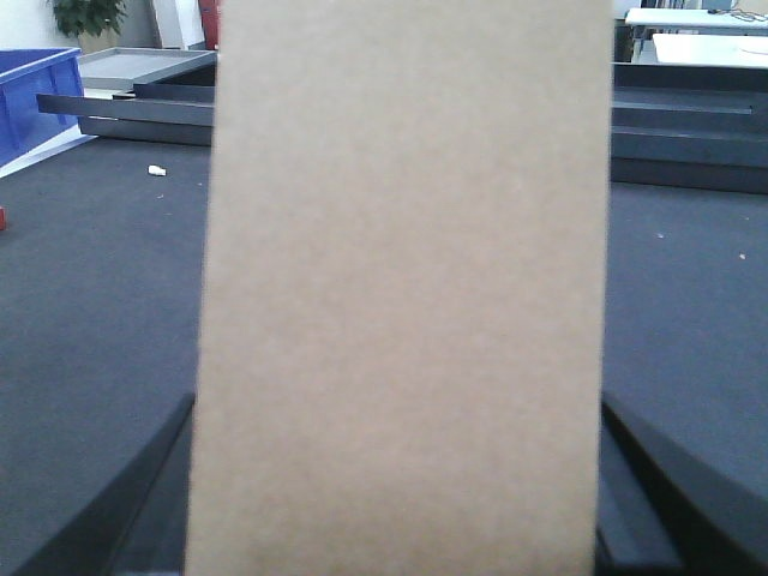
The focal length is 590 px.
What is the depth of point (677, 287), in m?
0.656
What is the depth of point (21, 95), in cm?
109.0
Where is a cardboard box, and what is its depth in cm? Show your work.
Pixel: (402, 276)
Edges: (204, 280), (604, 296)
Apparent span = sqrt((604 - 204)^2 + (296 - 280)^2) = 400 px
Physical span ≈ 5.8 cm
Distance from the camera = focal length * physical span / apparent span = 590 * 5.8 / 400 = 8.6 cm
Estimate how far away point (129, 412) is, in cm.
51.8
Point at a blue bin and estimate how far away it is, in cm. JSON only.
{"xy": [36, 97], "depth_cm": 113.1}
